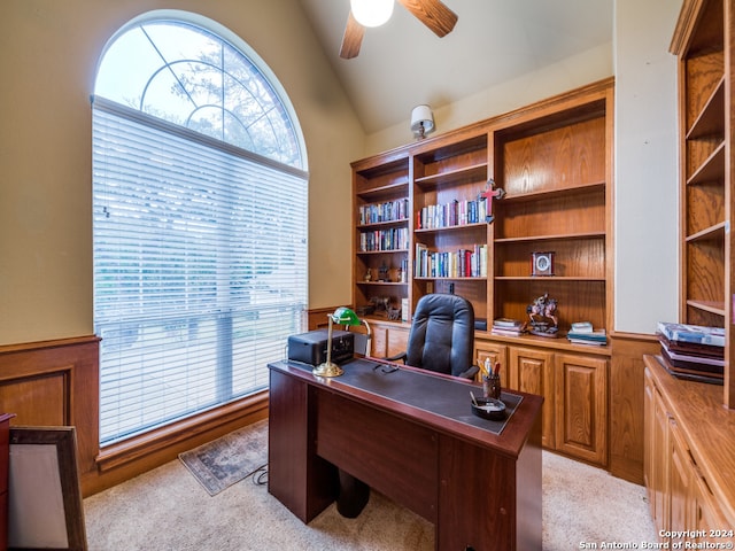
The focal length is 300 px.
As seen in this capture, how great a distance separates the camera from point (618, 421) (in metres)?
1.86

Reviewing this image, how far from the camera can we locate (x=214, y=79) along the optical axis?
7.78 feet

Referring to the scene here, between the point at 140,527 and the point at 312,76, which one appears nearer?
the point at 140,527

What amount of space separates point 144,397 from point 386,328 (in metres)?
2.02

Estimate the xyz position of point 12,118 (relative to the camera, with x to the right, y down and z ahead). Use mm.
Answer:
(-1775, -783, 1484)

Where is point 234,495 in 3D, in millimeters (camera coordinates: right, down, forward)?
(-770, 1277, 1726)

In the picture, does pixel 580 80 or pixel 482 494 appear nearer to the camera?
pixel 482 494

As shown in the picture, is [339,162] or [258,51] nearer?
[258,51]

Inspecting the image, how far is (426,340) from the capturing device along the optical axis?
2.11 m

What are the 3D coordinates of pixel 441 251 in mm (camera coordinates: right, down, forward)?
(772, -245, 3098)

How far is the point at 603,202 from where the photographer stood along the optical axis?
7.42 feet

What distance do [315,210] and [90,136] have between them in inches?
69.4

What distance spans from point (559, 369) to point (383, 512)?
1485mm

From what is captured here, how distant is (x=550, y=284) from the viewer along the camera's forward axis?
8.20 feet

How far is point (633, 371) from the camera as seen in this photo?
5.94 feet

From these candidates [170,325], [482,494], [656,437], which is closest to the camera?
[482,494]

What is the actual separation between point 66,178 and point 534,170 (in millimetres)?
3229

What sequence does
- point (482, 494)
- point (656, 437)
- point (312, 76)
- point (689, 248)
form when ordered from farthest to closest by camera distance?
point (312, 76) → point (689, 248) → point (656, 437) → point (482, 494)

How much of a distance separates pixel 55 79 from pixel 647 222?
3459 millimetres

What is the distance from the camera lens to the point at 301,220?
119 inches

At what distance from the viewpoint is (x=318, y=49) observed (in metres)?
3.13

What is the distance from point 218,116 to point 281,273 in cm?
139

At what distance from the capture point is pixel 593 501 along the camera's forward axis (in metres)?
1.68
